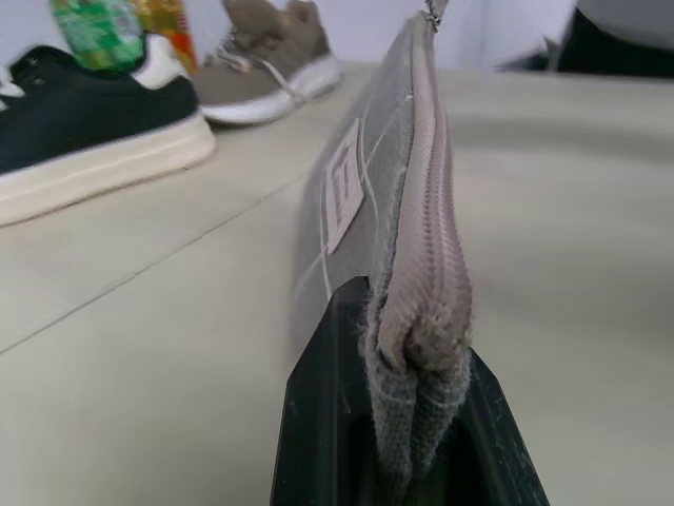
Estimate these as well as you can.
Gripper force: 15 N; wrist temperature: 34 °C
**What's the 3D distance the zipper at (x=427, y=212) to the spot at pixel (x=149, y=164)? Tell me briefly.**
The zipper at (x=427, y=212) and the spot at pixel (x=149, y=164) sit about 34.3 centimeters from each other.

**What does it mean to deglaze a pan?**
Loosening browned bits with liquid.

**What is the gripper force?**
The gripper force is 15 N.

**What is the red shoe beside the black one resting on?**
That shoe is brownish-grey, not red; it's on a pale surface.

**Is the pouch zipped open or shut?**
The pouch looks zipped shut.

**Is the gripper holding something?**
Yes, a grey pouch.

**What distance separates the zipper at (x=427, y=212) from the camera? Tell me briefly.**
The distance from the camera to the zipper at (x=427, y=212) is 7.3 centimeters.

